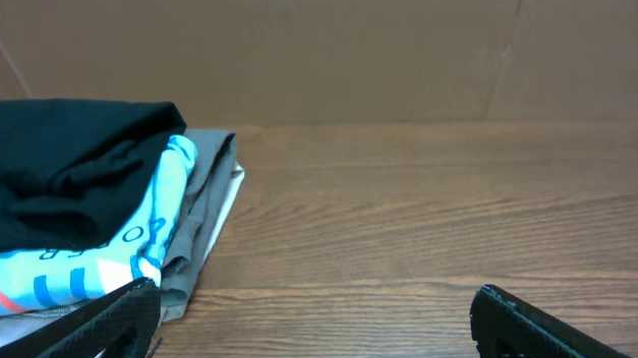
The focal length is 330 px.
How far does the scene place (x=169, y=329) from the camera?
0.868ft

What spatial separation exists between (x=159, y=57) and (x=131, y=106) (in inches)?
9.53

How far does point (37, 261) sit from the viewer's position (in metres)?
0.212

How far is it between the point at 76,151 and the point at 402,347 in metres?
0.305

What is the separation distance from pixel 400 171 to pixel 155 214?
1.076 feet

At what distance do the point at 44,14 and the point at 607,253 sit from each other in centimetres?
79.4

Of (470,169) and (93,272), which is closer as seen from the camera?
(93,272)

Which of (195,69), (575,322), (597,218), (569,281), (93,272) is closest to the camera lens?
(93,272)

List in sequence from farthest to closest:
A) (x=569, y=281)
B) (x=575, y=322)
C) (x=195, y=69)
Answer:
(x=195, y=69) > (x=569, y=281) > (x=575, y=322)

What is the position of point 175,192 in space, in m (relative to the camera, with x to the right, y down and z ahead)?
(-0.128, 0.012, 0.295)

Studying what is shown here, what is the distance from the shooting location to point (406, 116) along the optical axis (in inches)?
24.44

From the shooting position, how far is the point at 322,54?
548 millimetres

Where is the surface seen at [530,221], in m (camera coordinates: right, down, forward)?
(0.247, 0.049, 0.383)

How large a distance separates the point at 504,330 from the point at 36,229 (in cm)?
28.4

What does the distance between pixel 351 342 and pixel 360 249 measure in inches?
4.06

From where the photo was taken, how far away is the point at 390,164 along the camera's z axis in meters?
0.493

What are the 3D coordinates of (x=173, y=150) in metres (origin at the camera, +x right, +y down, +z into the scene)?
(-0.144, -0.029, 0.325)

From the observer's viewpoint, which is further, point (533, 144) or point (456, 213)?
point (533, 144)

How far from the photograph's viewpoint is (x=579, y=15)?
54.1cm

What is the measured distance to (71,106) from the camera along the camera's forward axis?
1.092 ft

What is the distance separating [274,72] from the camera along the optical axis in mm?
560

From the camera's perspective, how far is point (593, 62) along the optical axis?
0.587 metres

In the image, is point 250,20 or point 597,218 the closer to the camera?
point 597,218
